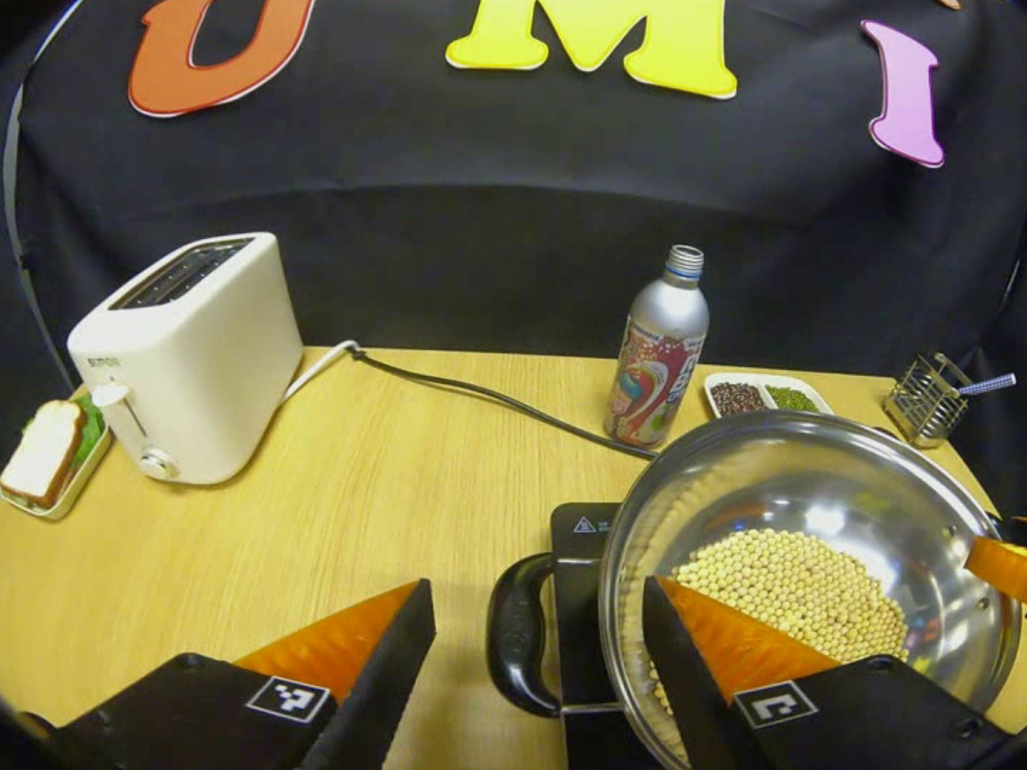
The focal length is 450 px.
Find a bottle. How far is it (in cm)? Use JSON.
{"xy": [660, 356], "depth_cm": 33.1}
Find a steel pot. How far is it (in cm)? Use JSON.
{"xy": [831, 477], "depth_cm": 25.0}
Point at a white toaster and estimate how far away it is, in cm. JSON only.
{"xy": [183, 356], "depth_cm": 22.7}
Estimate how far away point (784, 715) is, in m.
0.062
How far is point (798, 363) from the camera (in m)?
0.689
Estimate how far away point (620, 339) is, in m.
0.631
